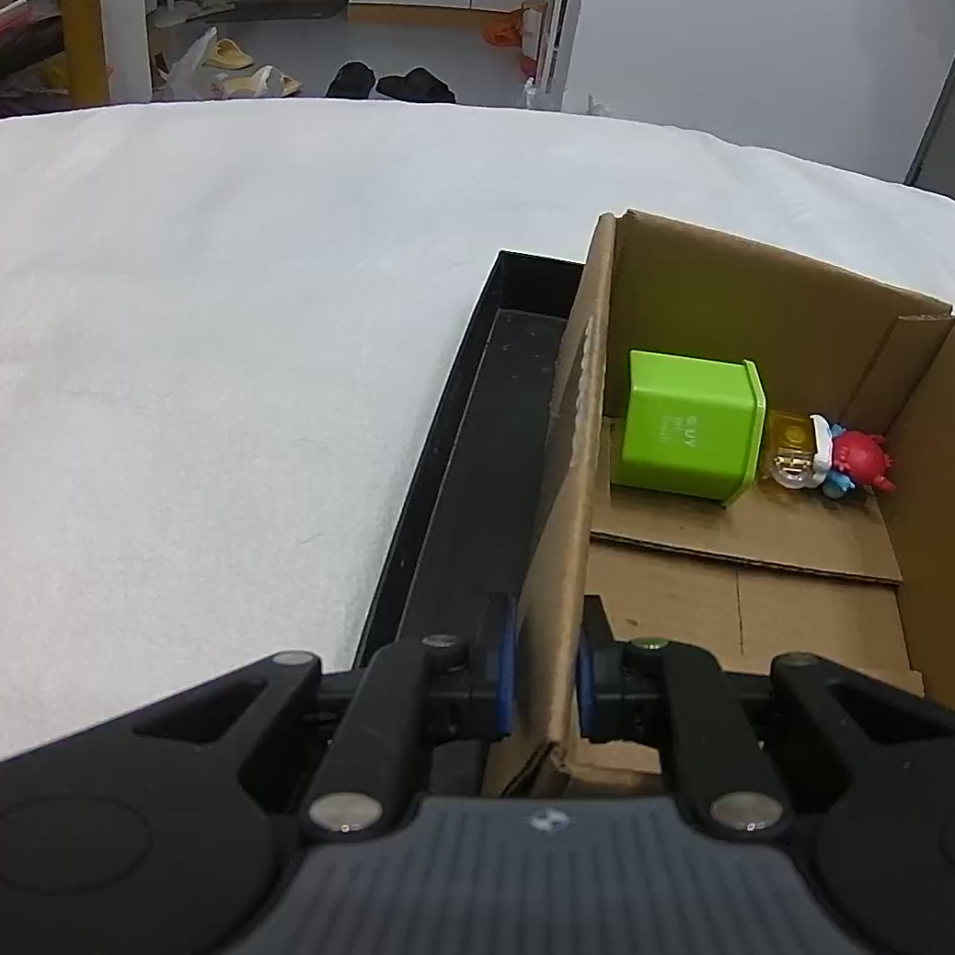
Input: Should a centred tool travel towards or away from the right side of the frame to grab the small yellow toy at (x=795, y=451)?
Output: towards
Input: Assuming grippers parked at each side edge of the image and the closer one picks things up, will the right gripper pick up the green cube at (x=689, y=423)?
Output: yes
